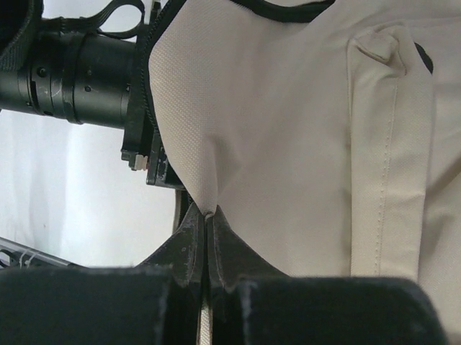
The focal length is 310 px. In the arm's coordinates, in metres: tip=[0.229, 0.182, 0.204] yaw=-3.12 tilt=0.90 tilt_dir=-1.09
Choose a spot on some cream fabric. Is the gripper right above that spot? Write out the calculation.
Cream fabric: at (345, 149)
Going straight down, the gripper lands at: (280, 178)
Offset right in the image ≈ 0.047 m
Offset up in the image ≈ 0.025 m
Image right, in the arm's axes = (cos(yaw), sin(yaw)) = (cos(-3.12), sin(-3.12)) = (-1.000, -0.022)
Image up, in the arm's axes = (-sin(yaw), cos(yaw)) = (0.022, -1.000)
Move = offset right * image right + offset up * image up = 0.047 * (-1.000, -0.022) + 0.025 * (0.022, -1.000) = (-0.046, -0.026) m
Target = tip + move = (0.229, 0.182) + (-0.046, -0.026) = (0.183, 0.156) m
Distance to move = sqrt((-0.046)^2 + (-0.026)^2) = 0.053 m
Lined up (within 0.02 m)? 0.053 >= 0.02, so no
